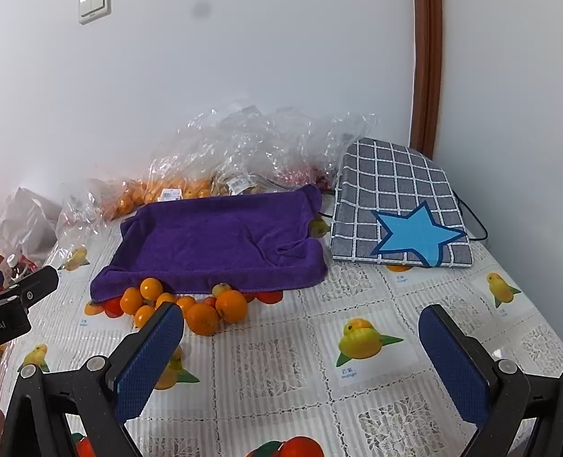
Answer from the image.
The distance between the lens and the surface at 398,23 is 52 cm.
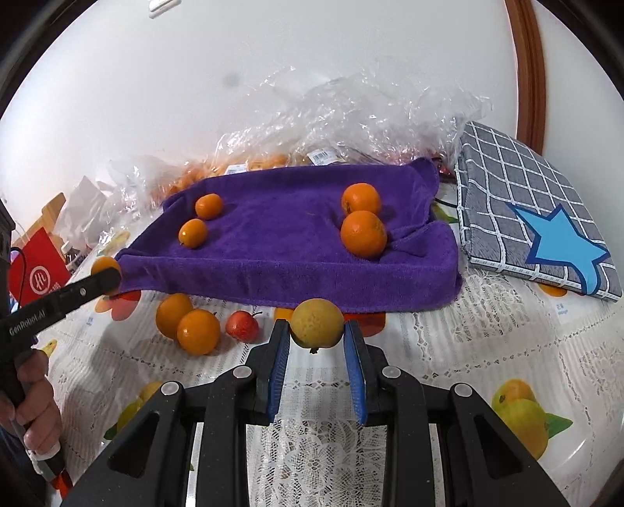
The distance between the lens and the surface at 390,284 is 15 cm.
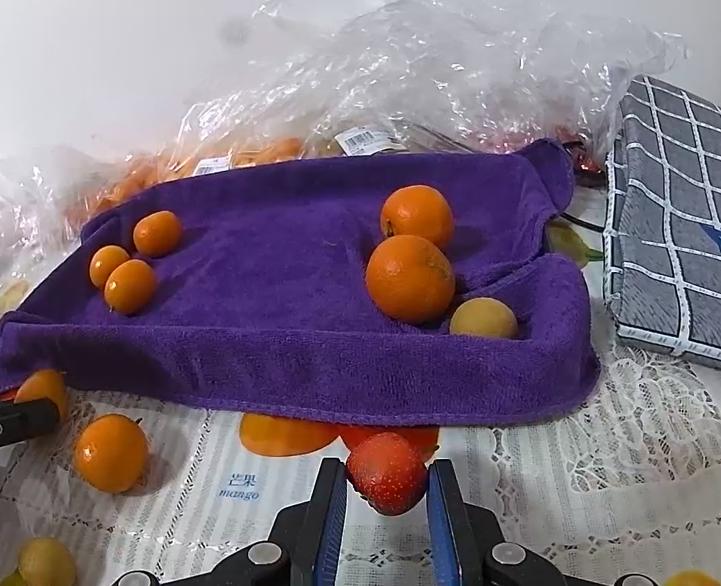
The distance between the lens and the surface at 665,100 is 28 cm.
